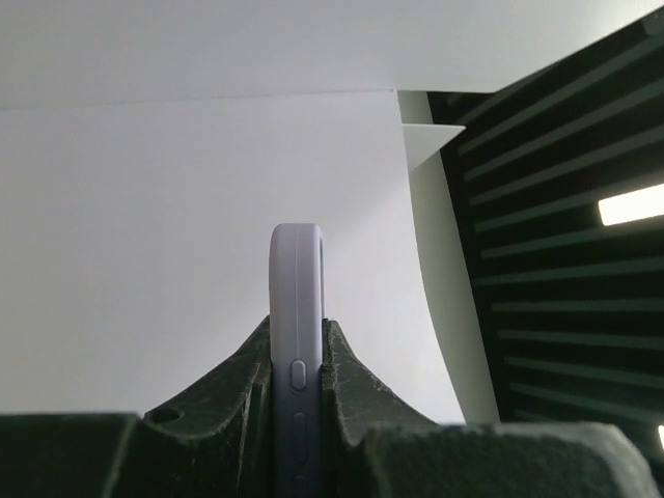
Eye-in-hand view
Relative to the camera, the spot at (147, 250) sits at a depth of 80.1 cm.
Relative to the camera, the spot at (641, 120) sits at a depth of 172.0 cm.
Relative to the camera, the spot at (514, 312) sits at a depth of 245.8 cm.
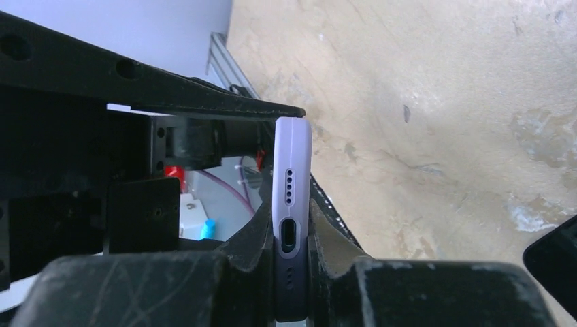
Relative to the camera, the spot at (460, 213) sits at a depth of 21.5 cm.
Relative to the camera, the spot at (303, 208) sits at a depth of 9.4 cm.
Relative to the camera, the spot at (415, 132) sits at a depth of 24.1 cm.
